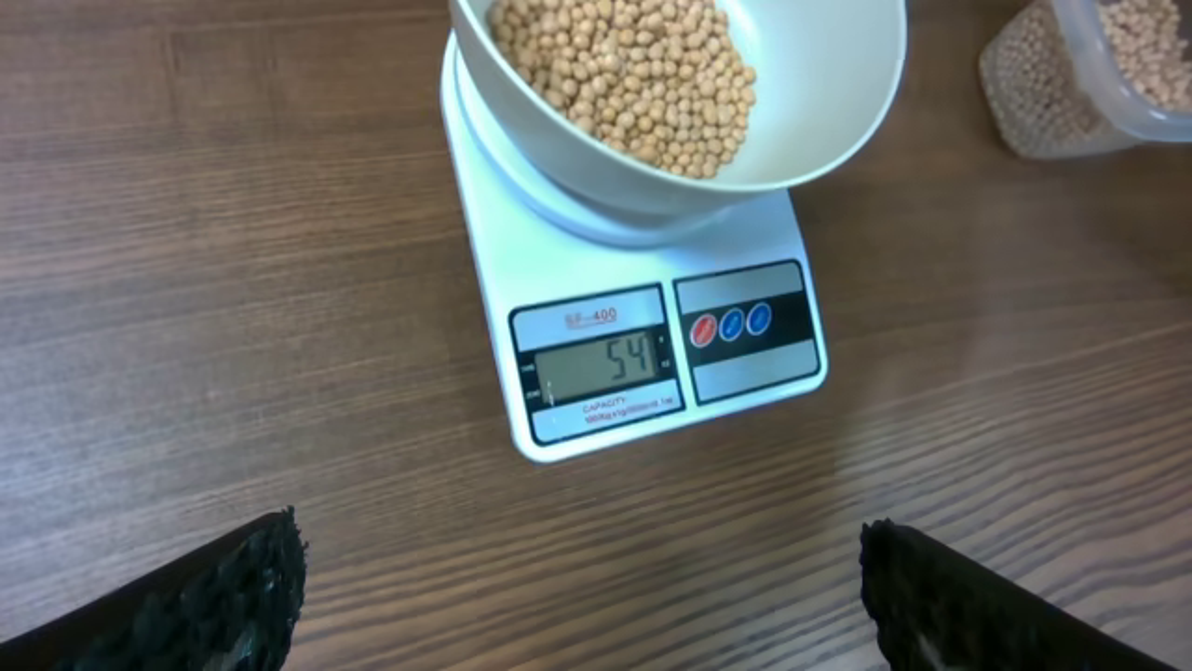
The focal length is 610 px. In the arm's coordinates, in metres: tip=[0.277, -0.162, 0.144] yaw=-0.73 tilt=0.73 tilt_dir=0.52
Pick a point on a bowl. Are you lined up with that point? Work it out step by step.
Bowl: at (818, 112)
Going straight down, the gripper lands at: (488, 506)
Error right in the picture ≈ 0.113 m
Error up in the picture ≈ 0.152 m
Picture right, in the arm's axes = (cos(yaw), sin(yaw)) = (cos(-0.73), sin(-0.73)) = (0.745, -0.667)
Picture up, in the arm's axes = (-sin(yaw), cos(yaw)) = (0.667, 0.745)
Move = error right × picture right + error up × picture up = 0.113 × (0.745, -0.667) + 0.152 × (0.667, 0.745) = (0.186, 0.038) m
Goal = tip + move = (0.277, -0.162) + (0.186, 0.038) = (0.463, -0.124) m
Distance to move = √(0.186² + 0.038²) = 0.190 m
Lined up (within 0.02 m)? 0.190 ≥ 0.02, so no
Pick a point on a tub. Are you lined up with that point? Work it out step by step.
Tub: at (1092, 69)
Going straight down, the gripper lands at: (488, 506)
Error right in the picture ≈ 0.285 m
Error up in the picture ≈ 0.214 m
Picture right, in the arm's axes = (cos(yaw), sin(yaw)) = (cos(-0.73), sin(-0.73)) = (0.745, -0.667)
Picture up, in the arm's axes = (-sin(yaw), cos(yaw)) = (0.667, 0.745)
Move = error right × picture right + error up × picture up = 0.285 × (0.745, -0.667) + 0.214 × (0.667, 0.745) = (0.355, -0.031) m
Goal = tip + move = (0.277, -0.162) + (0.355, -0.031) = (0.632, -0.193) m
Distance to move = √(0.355² + (-0.031)²) = 0.356 m
Lined up (within 0.02 m)? 0.356 ≥ 0.02, so no
